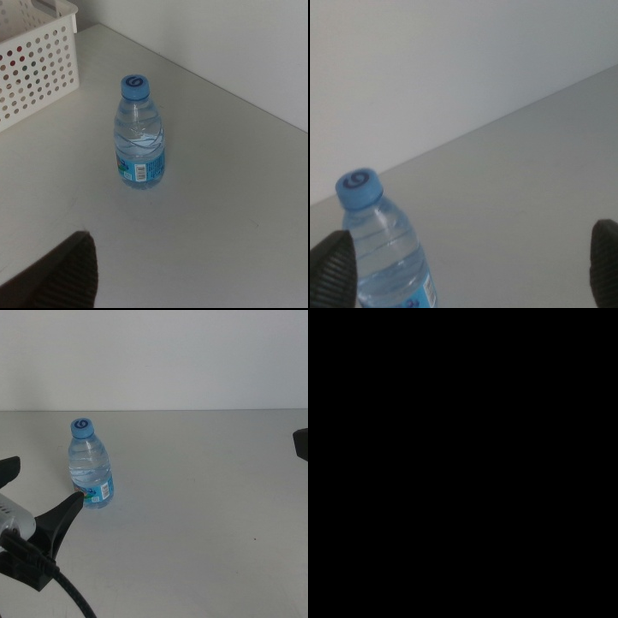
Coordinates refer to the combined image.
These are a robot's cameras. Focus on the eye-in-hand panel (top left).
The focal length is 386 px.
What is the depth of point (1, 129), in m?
0.59
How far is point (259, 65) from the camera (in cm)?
61.2
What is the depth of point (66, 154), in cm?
58.4
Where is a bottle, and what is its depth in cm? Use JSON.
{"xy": [139, 132], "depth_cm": 46.3}
